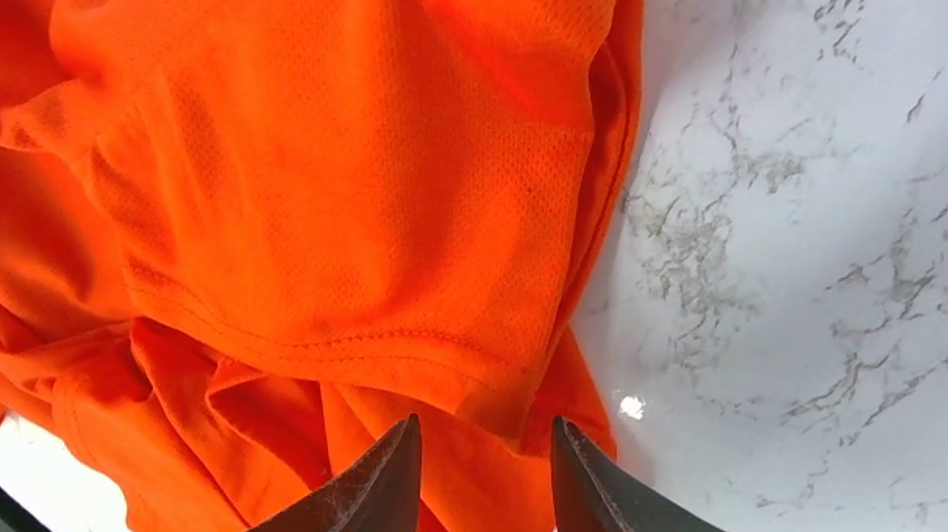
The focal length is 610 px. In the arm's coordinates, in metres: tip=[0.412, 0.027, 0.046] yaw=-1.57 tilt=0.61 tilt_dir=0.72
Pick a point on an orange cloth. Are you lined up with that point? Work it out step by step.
Orange cloth: pixel (302, 211)
Spot straight below the gripper: (502, 417)
Offset right in the image ~ -0.062 m
Offset up in the image ~ 0.048 m
Image right, in the arm's axes = (cos(yaw), sin(yaw)) = (cos(-1.57), sin(-1.57)) = (0.001, -1.000)
Image up, in the arm's axes = (-sin(yaw), cos(yaw)) = (1.000, 0.001)
Move = offset right * image right + offset up * image up = -0.062 * (0.001, -1.000) + 0.048 * (1.000, 0.001) = (0.048, 0.062) m
Target = tip + move = (0.412, 0.027) + (0.048, 0.062) = (0.460, 0.089) m
Length of the move = sqrt(0.048**2 + 0.062**2) = 0.078 m
Lined up (within 0.02 m)? 0.078 >= 0.02, so no
